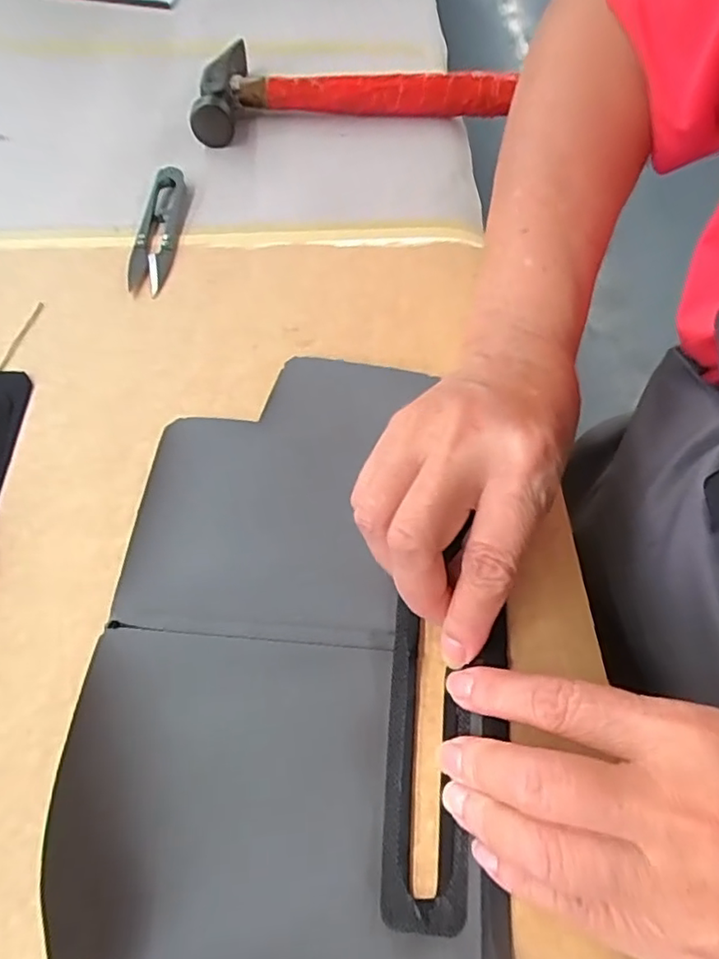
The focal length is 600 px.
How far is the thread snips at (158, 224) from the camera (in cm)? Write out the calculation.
Edges: (173, 166), (135, 295)
Physical span ~ 8.2 cm
Span in pixels = sqrt((173 - 135)**2 + (295 - 166)**2) = 134 px
Distance from the camera = focal length * physical span / span in pixels = 600 * 8.2 / 134 = 36.7 cm
